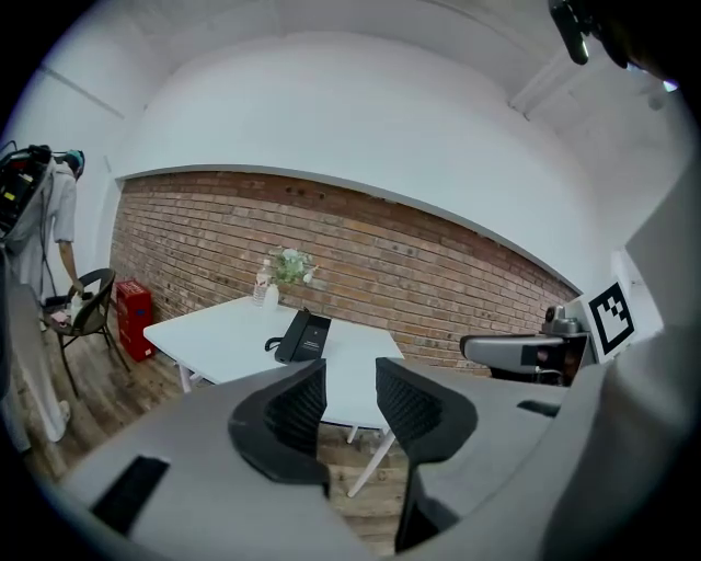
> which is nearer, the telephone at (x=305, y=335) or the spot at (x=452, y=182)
The telephone at (x=305, y=335), by the look of it.
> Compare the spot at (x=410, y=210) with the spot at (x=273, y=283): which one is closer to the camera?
The spot at (x=273, y=283), it seems.
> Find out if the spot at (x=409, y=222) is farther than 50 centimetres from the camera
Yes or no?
Yes
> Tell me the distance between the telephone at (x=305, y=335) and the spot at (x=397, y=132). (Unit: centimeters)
The distance is about 104.3 centimetres.
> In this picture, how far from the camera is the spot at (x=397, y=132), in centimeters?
Approximately 68.8 centimetres.
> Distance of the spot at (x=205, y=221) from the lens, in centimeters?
The depth is 83.5 centimetres.
